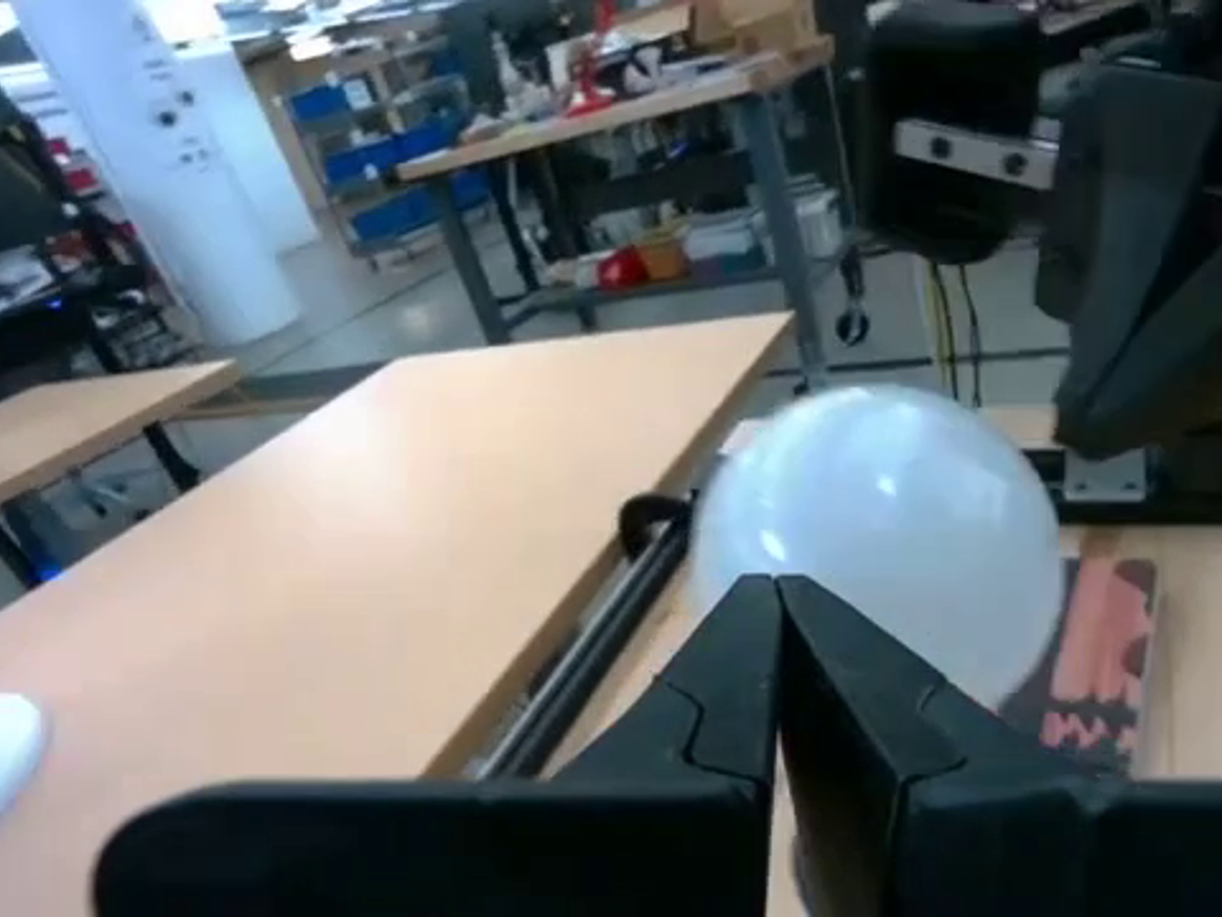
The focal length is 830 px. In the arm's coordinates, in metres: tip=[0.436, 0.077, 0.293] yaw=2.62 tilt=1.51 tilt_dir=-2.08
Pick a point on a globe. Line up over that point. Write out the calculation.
Globe: pixel (882, 520)
Spot straight below the gripper: below the picture
Error right in the picture: about 0.019 m
Error up in the picture: about 0.021 m
Picture right, in the arm's axes = (cos(yaw), sin(yaw)) = (cos(2.62), sin(2.62)) = (-0.867, 0.498)
Picture up, in the arm's axes = (-sin(yaw), cos(yaw)) = (-0.498, -0.867)
Move = error right * picture right + error up * picture up = 0.019 * (-0.867, 0.498) + 0.021 * (-0.498, -0.867) = (-0.027, -0.009) m
New position = tip + move = (0.436, 0.077) + (-0.027, -0.009) = (0.409, 0.068) m
Distance to move = sqrt((-0.027)^2 + (-0.009)^2) = 0.028 m
Lined up before moving (within 0.02 m)? 0.028 >= 0.02, so no
